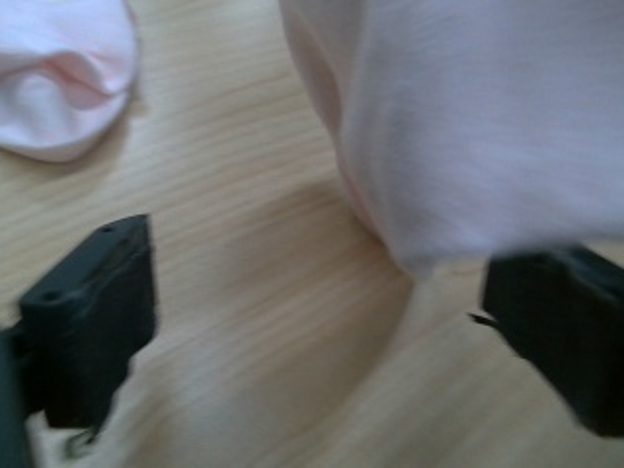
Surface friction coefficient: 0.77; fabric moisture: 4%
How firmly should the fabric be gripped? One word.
Gently
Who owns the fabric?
I can't tell who owns it from the photo.
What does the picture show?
A close, blurry view of pale pinkish fabric between two black gripper fingers, over a light wood-grain surface, with more pale fabric at the top left.
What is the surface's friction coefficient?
0.77
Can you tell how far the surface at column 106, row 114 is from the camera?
~16.2 centimeters.
